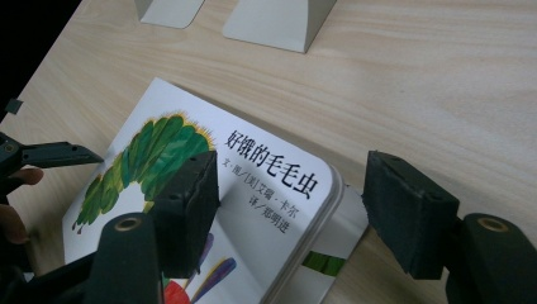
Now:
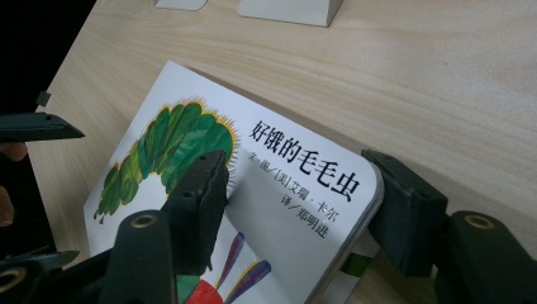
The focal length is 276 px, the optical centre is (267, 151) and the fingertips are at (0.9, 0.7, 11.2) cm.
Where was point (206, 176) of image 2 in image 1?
[195, 178]
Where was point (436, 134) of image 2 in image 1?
[395, 150]
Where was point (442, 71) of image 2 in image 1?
[399, 97]
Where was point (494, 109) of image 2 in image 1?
[438, 130]
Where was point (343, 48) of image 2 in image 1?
[318, 73]
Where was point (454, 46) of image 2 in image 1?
[408, 77]
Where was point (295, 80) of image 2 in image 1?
[276, 99]
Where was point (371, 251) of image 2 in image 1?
[345, 252]
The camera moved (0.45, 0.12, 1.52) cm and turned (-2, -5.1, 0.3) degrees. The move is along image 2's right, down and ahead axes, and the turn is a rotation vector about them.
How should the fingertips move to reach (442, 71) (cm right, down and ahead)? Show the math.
In image 1: (399, 97)
Lens distortion: small
Corrected for the turn = (399, 97) rotated by (2, 5.1, -0.3) degrees = (431, 83)
Shift in y = 83 − 71 = 12 px
Pixels from centre = 83 − 151 = -68 px
Depth = (focal length × move down − pixels from centre × move ahead) / shift = (276 × 0.12 − (-68) × 1.52) / 12 = (33.12 − (-103.36)) / 12 = 136.48 / 12 = 11.4 cm
Right of the camera = (x − centre x) × depth / focal length = (442 − 267) × 11.4 / 276 = 7.2 cm
Down from the camera = (y − centre y) × depth / focal length = (71 − 151) × 11.4 / 276 = -3.3 cm
From the fingertips = (right, down, depth) − fingertips = (7.2, -3.3, 11.4) − (0.9, 0.7, 11.2) = (6.3, -4.0, 0.2) cm
Would closing now pinch that exact spot? no
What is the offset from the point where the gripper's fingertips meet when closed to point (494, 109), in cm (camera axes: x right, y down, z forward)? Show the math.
In image 1: (438, 130)
Lens distortion: small, but there's too little parallax to triangulate reliably
Depth ≈ 9.7 cm
Right of the camera = (x − centre x) × depth / focal length = (494 − 267) × 9.7 / 276 = 8.0 cm
Down from the camera = (y − centre y) × depth / focal length = (109 − 151) × 9.7 / 276 = -1.5 cm
From the fingertips = (right, down, depth) − fingertips = (8.0, -1.5, 9.7) − (0.9, 0.7, 11.2) = (7.1, -2.2, -1.5) cm
Would closing now pinch that exact spot? no
